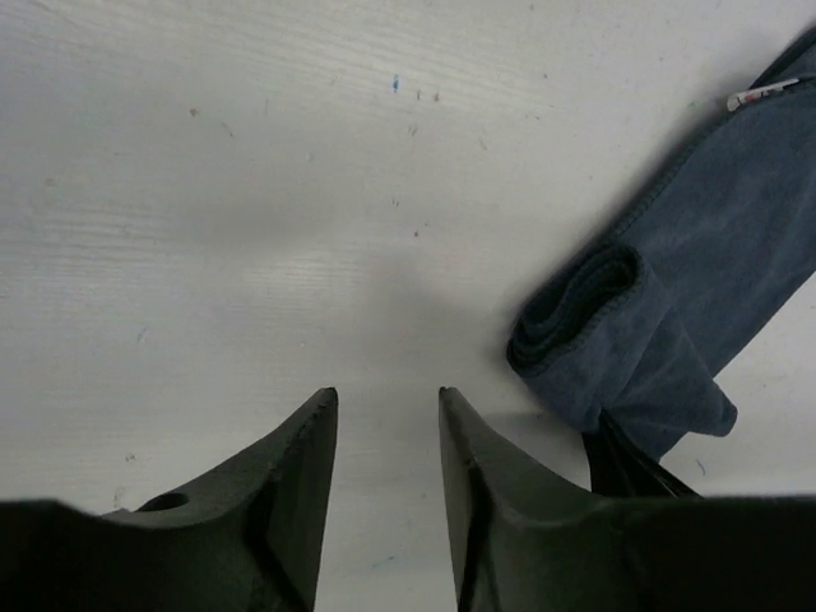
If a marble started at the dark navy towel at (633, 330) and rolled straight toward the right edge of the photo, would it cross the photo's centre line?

No

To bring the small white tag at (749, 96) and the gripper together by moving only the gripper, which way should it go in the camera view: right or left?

Right

